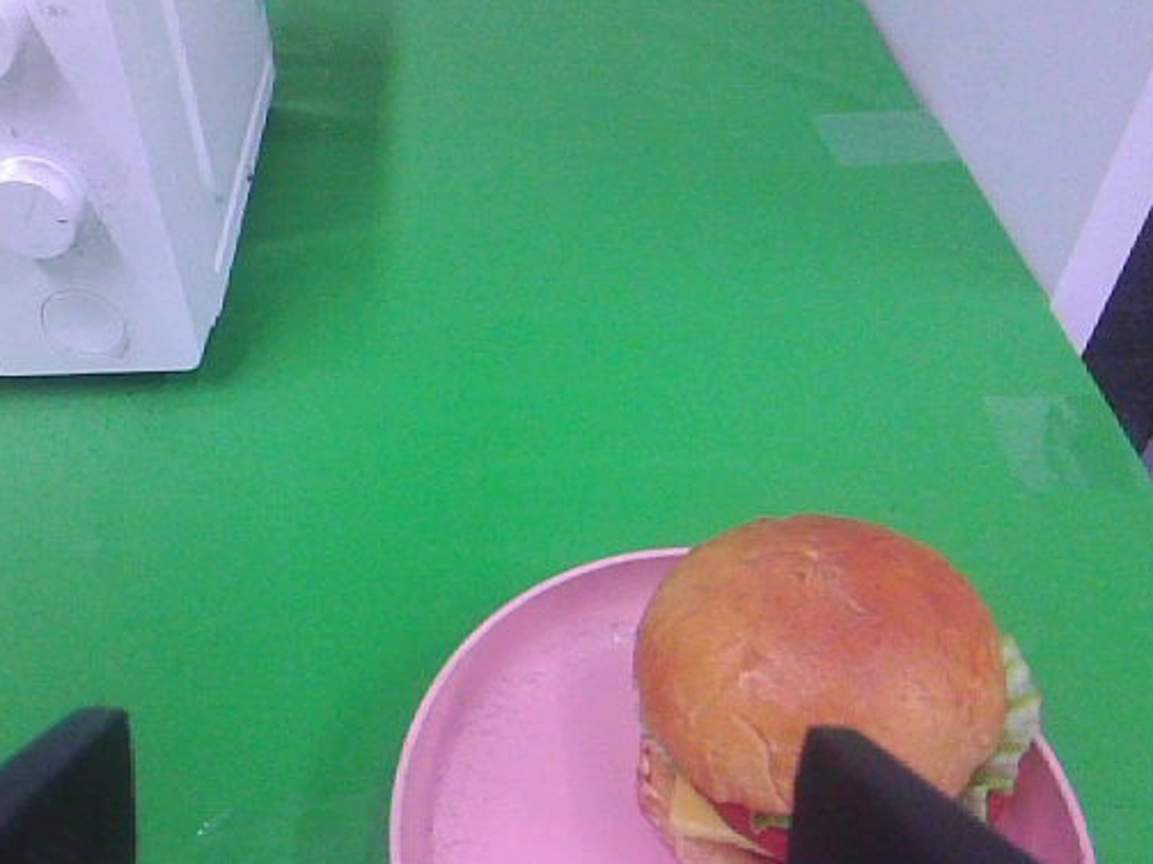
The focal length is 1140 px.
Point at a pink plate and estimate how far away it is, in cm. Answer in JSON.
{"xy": [519, 862], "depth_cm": 36.6}
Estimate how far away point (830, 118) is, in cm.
64.9
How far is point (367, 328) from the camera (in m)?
0.544
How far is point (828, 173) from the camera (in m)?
0.615
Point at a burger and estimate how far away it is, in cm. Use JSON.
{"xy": [817, 681], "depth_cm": 30.3}
